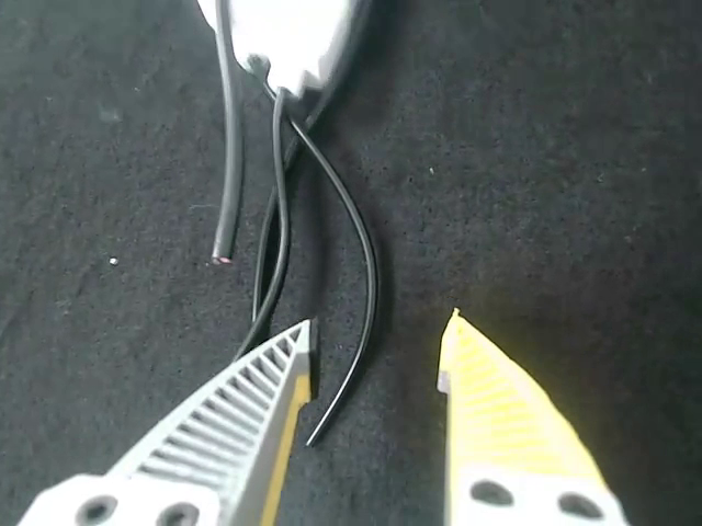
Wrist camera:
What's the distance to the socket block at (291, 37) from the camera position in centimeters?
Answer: 14.4
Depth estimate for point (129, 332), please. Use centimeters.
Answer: 16.8
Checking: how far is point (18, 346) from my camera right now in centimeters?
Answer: 18.0
